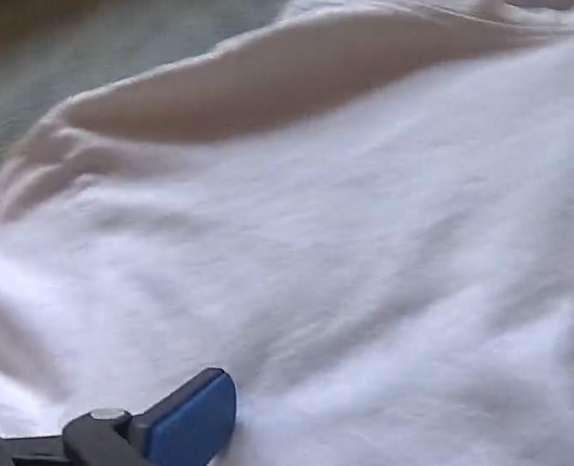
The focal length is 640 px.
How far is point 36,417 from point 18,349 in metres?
0.031

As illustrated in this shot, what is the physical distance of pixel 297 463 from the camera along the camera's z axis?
14.4 cm

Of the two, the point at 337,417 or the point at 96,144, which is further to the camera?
the point at 96,144

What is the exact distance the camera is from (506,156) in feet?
0.627

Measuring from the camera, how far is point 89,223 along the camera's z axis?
0.211 meters

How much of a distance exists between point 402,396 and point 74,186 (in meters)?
0.142

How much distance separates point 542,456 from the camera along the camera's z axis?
0.131 m

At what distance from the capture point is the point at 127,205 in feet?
0.696

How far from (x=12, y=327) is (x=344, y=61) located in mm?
148

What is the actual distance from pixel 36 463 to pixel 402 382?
92 millimetres

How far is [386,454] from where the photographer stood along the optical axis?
0.141 m

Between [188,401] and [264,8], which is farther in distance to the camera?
[264,8]

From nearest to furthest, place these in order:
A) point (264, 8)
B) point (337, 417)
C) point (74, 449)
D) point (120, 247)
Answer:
1. point (74, 449)
2. point (337, 417)
3. point (120, 247)
4. point (264, 8)

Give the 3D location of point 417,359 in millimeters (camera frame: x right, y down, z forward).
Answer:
(32, 32, 155)

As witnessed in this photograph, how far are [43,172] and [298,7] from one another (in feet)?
0.408

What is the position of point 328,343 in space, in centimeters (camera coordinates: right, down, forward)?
(1.0, 2.9, 16.4)

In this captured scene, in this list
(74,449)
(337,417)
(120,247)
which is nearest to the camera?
(74,449)

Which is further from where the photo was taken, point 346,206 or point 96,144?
point 96,144

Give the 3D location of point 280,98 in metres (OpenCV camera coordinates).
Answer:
(-0.003, -0.049, 0.228)

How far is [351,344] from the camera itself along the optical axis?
6.36 inches

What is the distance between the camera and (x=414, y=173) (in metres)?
0.195

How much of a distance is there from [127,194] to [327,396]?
0.105 m

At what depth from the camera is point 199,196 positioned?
0.208 metres
